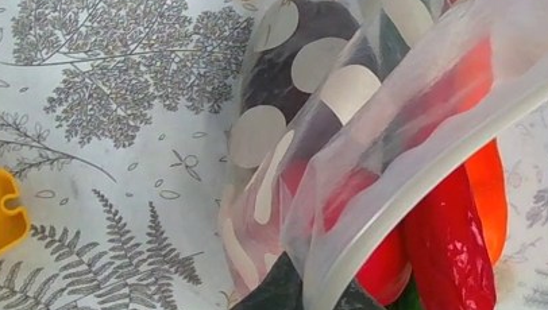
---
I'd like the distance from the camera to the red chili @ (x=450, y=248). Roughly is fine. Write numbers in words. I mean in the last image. Seven inches.
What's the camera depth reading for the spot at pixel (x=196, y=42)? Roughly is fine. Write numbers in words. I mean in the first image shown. Thirteen inches.
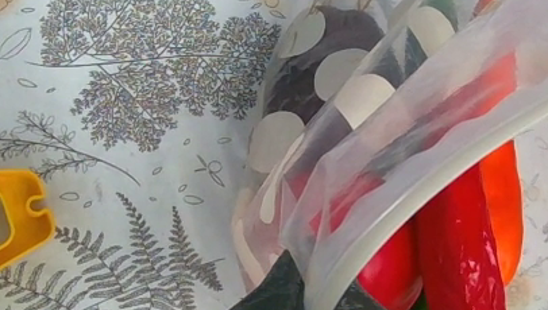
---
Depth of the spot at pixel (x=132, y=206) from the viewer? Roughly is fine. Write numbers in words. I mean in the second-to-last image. Twelve inches.
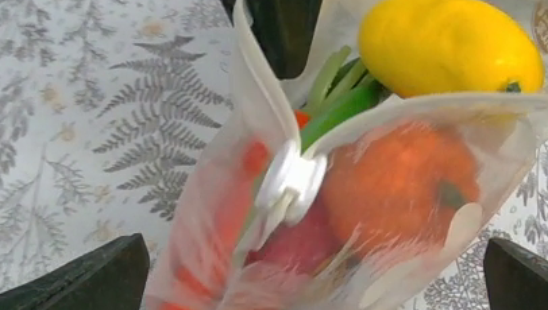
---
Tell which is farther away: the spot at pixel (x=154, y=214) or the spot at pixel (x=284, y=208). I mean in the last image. The spot at pixel (x=154, y=214).
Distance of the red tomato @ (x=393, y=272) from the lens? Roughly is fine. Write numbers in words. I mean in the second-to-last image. Eight inches.
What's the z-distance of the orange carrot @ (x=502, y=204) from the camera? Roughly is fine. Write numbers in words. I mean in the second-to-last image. Nine inches.
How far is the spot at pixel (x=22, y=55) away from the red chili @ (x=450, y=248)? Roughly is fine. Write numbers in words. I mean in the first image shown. Nine inches.
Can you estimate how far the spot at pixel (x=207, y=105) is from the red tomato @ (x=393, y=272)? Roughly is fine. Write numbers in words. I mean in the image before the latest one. Six inches.
